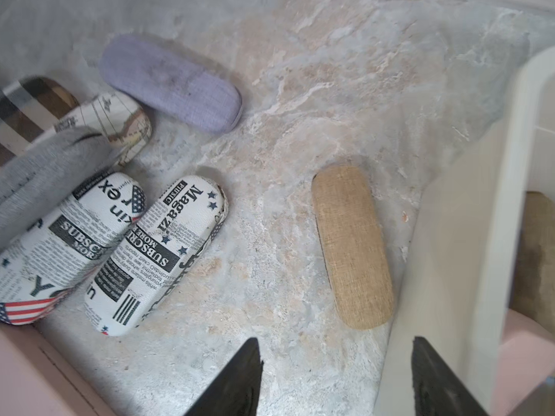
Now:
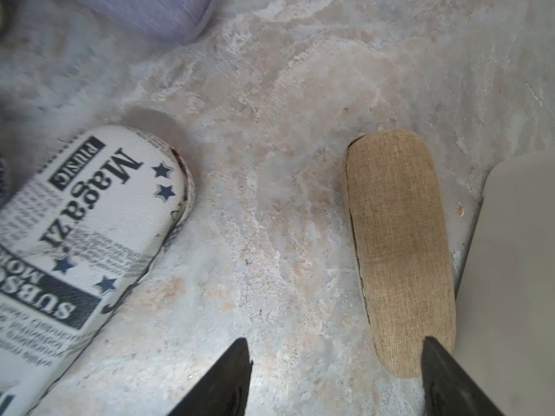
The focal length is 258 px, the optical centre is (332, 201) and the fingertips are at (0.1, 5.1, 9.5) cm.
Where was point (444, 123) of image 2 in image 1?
[386, 159]
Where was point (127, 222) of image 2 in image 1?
[194, 220]
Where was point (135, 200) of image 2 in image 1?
[198, 209]
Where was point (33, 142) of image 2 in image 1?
[156, 187]
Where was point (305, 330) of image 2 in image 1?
[292, 296]
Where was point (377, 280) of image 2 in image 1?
[329, 255]
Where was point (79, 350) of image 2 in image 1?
[167, 287]
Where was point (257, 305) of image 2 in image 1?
[262, 277]
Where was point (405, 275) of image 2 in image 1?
[347, 252]
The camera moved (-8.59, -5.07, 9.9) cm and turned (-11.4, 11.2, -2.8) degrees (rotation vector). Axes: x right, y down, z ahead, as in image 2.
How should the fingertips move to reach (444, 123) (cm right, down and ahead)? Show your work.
Match in image 1: (386, 159)
Lens distortion: small
Without the rotation = (386, 159) rotated by (11.4, -11.2, 2.8) degrees = (339, 107)
Parallax in x = 339 - 444 = -105 px
Pixels from centre = 339 - 332 = 7 px
Depth = (focal length * move right - pixels from centre * move ahead) / parallax = (258 * (-8.59) - 7 * 9.9) / (-105) = (-2216.22 - 69.3) / (-105) = -2285.52 / (-105) = 21.8 cm
Right of the camera ≈ 9.5 cm
Down from the camera ≈ -6.2 cm
From the fingertips = (right, down, depth) - fingertips = (9.5, -6.2, 21.8) - (0.1, 5.1, 9.5) = (9.4, -11.3, 12.3) cm
Between the fingers? no
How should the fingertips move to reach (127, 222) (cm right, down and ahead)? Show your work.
Match in image 1: (194, 220)
Lens distortion: small
Without the rotation = (194, 220) rotated by (11.4, -11.2, 2.8) degrees = (119, 158)
Parallax in y = 158 - 222 = -64 px
Pixels from centre = 158 - 201 = -43 px
Depth = (focal length * move down - pixels from centre * move ahead) / parallax = (258 * (-5.07) - (-43) * 9.9) / (-64) = (-1308.06 - (-425.7)) / (-64) = -882.36 / (-64) = 13.8 cm
Right of the camera = (x - centre x) * depth / focal length = (127 - 332) * 13.8 / 258 = -11.0 cm
Down from the camera = (y - centre y) * depth / focal length = (222 - 201) * 13.8 / 258 = 1.1 cm
From the fingertips = (right, down, depth) - fingertips = (-11.0, 1.1, 13.8) - (0.1, 5.1, 9.5) = (-11.1, -4.0, 4.3) cm
Between the fingers? no
